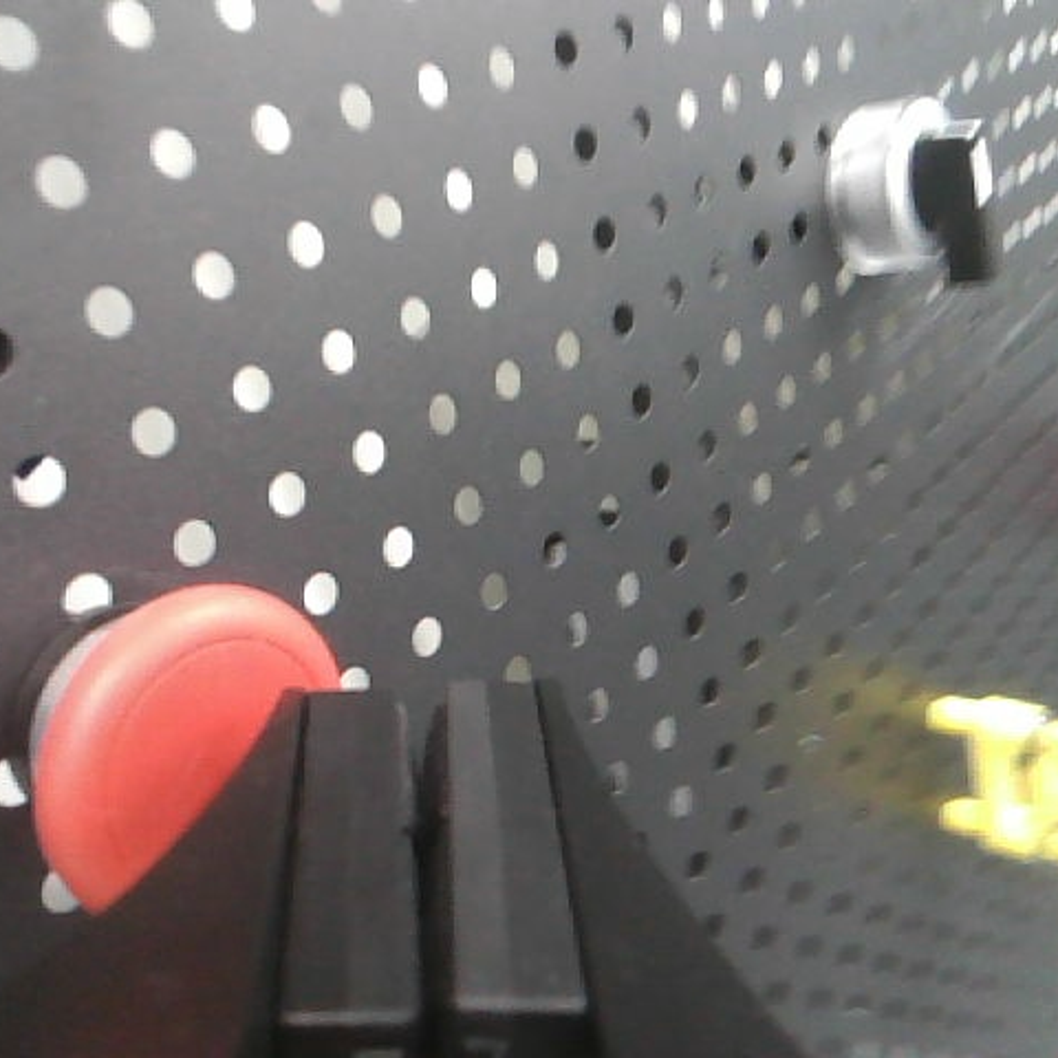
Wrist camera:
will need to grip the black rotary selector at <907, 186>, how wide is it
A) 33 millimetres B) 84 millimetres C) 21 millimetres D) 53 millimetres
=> A
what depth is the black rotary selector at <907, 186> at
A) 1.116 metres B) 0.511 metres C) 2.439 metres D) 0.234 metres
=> D
